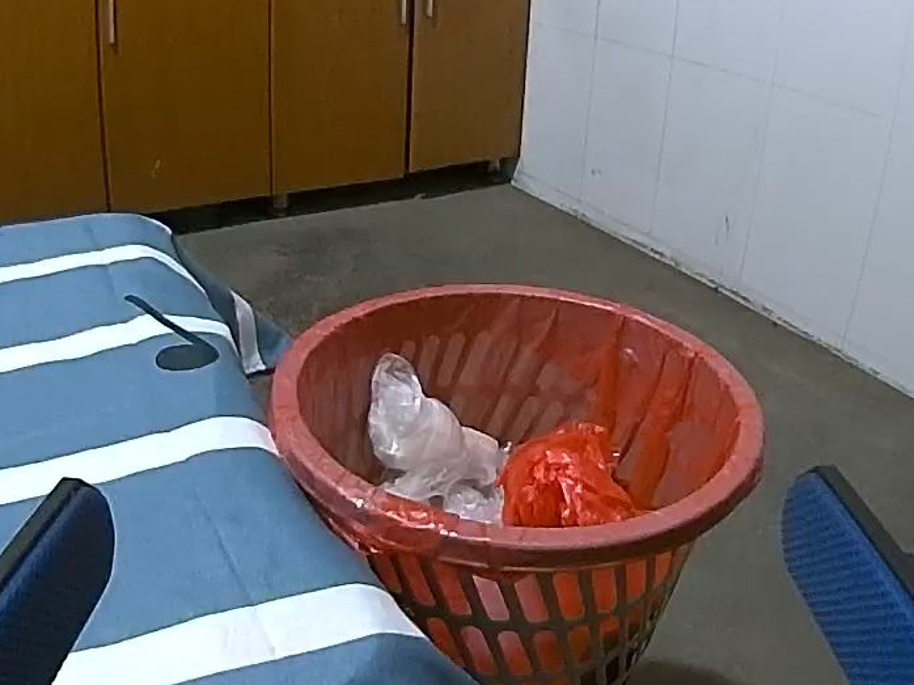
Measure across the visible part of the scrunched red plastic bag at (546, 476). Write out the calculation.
Physical size ≈ 6.6 cm
Edges: (500, 480), (612, 472)
Size in pixels = √((612 − 500)² + (480 − 472)²) = 112 px
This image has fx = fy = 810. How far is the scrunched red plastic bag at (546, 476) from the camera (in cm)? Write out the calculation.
Depth = focal length × physical size / size in pixels = 810 × 6.6 / 112 = 47.7 cm
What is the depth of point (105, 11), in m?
1.65
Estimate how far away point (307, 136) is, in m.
2.03
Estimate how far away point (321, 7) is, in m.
1.92
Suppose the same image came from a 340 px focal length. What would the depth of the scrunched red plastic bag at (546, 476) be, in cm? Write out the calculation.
Depth = focal length × physical size / size in pixels = 340 × 6.6 / 112 = 20.0 cm
